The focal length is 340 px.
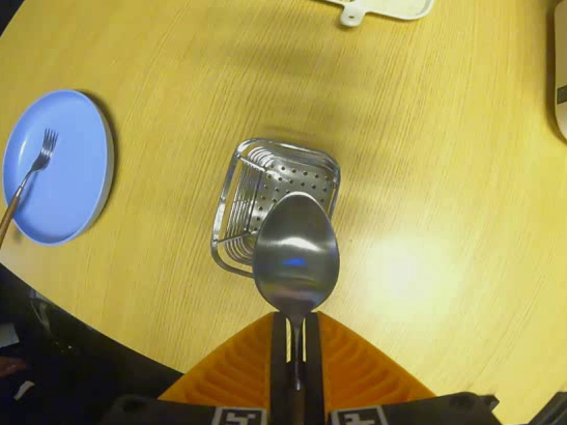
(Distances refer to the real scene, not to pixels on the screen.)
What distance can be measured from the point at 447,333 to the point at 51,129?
0.544 m

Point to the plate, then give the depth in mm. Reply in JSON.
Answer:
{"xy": [83, 159], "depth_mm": 357}

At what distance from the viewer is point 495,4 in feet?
0.869

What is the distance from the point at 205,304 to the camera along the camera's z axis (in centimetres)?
34.1

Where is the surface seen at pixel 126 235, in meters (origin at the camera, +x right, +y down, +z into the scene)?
(-0.177, 0.033, 0.357)

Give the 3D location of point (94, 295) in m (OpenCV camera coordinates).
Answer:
(-0.237, 0.124, 0.370)

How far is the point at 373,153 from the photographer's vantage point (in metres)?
0.303

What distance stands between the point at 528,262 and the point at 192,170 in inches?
14.28

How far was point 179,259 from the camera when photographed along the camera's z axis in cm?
34.5

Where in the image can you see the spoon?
[298, 257]

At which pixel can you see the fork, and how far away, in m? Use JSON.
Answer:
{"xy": [26, 183], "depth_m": 0.375}

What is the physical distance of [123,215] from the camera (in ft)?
1.171

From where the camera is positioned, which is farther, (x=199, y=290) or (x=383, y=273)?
(x=199, y=290)

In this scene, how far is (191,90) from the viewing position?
1.114 feet

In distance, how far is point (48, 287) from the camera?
0.387m

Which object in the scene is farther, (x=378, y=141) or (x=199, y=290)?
(x=199, y=290)

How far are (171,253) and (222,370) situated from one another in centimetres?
26.8

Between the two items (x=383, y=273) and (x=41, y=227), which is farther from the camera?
(x=41, y=227)

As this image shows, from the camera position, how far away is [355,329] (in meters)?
0.310

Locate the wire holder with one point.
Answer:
(271, 189)

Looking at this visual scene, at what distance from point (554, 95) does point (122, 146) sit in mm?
490
